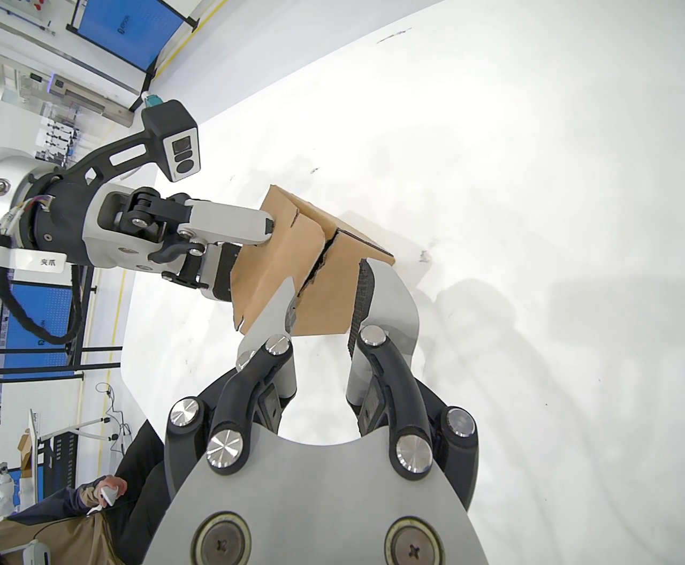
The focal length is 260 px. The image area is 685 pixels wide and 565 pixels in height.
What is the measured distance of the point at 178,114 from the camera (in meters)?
0.207

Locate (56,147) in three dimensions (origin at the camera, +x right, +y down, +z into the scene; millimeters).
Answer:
(-3531, -1769, 3247)

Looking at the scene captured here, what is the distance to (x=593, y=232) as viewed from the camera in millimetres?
128

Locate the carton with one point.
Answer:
(315, 266)

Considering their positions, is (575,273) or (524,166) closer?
(575,273)

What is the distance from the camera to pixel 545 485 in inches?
5.00

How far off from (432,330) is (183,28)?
4.048 metres

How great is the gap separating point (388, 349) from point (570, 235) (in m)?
0.143

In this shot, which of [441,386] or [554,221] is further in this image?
[441,386]

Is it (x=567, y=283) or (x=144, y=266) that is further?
(x=144, y=266)

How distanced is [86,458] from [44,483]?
1.299 ft

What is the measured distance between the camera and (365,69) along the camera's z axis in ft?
0.824

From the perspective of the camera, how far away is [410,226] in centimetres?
20.2

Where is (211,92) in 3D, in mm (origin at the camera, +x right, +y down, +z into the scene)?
(-841, -1427, 1912)

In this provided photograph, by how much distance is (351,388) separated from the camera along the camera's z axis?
0.299ft

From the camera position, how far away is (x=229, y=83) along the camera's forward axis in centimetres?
174.0

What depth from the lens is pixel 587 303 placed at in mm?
127

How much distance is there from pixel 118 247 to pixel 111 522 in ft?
3.903
